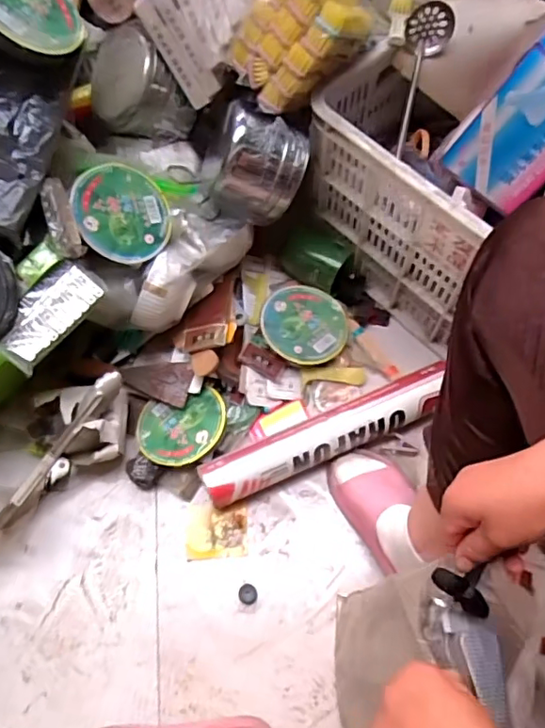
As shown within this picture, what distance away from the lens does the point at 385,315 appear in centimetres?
92.2

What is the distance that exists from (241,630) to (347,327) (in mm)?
475

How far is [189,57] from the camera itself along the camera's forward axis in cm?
74.8

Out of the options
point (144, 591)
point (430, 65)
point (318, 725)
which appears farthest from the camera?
point (430, 65)

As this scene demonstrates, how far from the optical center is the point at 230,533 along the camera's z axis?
30.54 inches

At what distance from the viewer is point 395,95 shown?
2.869 feet

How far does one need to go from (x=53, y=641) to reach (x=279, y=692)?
1.024 feet

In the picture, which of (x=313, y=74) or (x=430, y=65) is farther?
(x=430, y=65)

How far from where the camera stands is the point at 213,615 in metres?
0.731

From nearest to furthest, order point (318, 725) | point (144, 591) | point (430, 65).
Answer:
1. point (318, 725)
2. point (144, 591)
3. point (430, 65)

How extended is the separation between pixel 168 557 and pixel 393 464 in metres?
0.346

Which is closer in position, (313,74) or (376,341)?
(313,74)

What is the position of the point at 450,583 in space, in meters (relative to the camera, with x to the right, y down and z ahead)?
(0.130, 0.162, 0.407)

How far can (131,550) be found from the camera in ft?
2.531

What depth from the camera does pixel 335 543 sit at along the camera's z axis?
77.1cm

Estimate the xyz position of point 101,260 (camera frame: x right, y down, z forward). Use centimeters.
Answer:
(-23.0, -13.7, 74.1)

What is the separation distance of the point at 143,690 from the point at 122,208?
2.084 ft

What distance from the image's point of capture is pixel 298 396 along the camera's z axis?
0.869 m

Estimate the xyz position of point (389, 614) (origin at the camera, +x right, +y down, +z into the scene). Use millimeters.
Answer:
(118, 256, 561)

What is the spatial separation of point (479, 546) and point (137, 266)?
1.823 ft

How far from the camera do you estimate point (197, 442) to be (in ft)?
2.578

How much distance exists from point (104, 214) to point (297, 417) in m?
0.396
